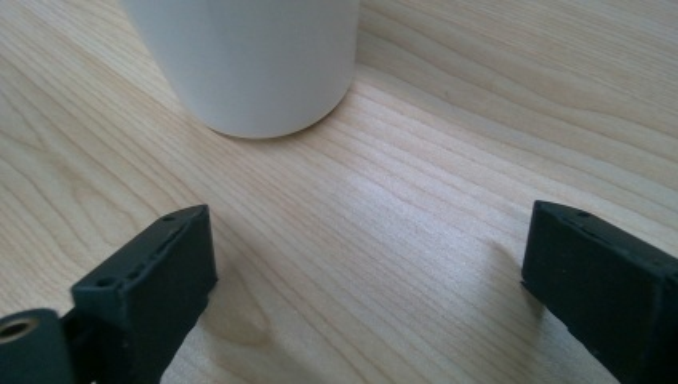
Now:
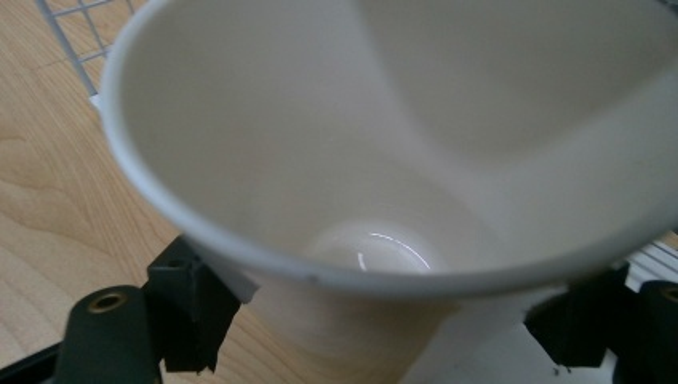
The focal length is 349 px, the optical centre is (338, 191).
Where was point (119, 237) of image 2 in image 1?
out of view
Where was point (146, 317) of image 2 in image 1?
on the gripper
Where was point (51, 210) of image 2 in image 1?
out of view
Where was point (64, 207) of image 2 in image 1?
out of view
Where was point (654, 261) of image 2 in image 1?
out of view
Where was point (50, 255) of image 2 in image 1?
out of view
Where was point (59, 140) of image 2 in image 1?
out of view
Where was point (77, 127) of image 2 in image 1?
out of view
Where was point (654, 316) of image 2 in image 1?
on the gripper
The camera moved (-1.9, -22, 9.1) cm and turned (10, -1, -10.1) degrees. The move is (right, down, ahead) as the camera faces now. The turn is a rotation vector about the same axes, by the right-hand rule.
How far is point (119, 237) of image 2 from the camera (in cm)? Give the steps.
In image 1: out of view, so can't triangulate
Depth by eye: about 17.3 cm
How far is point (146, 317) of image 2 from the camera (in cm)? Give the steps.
In image 1: it moves with the camera, so can't triangulate
Depth by eye: about 5.9 cm
